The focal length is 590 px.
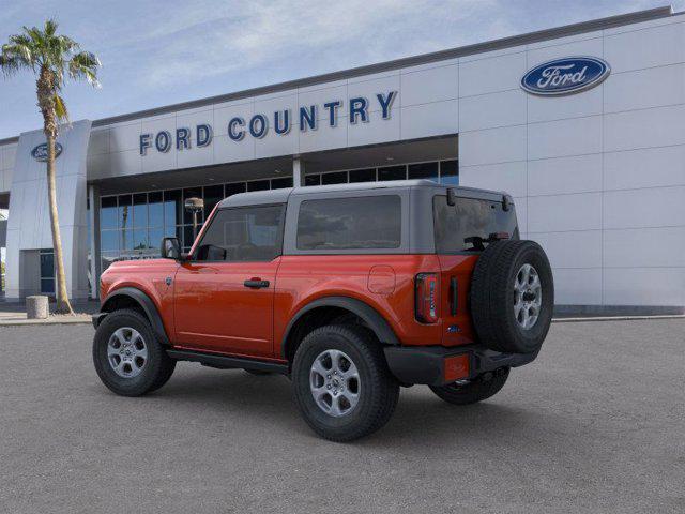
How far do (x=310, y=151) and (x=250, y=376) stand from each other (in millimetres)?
14010

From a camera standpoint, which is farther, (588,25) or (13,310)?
(13,310)

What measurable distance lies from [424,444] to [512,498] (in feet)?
3.59

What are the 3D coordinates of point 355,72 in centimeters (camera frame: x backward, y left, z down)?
(-1941, -44, -609)

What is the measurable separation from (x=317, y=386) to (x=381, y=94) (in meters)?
15.6

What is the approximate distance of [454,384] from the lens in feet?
18.2

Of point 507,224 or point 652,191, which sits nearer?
point 507,224

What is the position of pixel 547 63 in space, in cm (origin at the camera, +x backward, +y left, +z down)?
(-1684, -587, -553)

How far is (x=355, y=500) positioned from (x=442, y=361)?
3.78 feet

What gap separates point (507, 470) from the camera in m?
3.90

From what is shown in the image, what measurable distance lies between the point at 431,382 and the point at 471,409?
1.54 m

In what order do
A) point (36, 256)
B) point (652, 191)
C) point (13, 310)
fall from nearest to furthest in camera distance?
1. point (652, 191)
2. point (13, 310)
3. point (36, 256)

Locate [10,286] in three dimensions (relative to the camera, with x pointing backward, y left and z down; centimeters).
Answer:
(-2642, 1492, 132)

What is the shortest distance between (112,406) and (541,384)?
4.52 meters

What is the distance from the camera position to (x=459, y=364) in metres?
4.26

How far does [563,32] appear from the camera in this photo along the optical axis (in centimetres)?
1667

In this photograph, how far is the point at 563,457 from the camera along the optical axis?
4148mm

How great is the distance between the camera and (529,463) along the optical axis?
4.04 metres

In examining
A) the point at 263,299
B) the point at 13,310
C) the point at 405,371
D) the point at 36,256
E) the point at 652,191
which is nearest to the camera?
the point at 405,371

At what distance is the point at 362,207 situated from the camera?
15.3ft

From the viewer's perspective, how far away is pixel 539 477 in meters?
3.77

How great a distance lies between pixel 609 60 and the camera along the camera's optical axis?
1620cm

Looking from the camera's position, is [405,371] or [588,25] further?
[588,25]
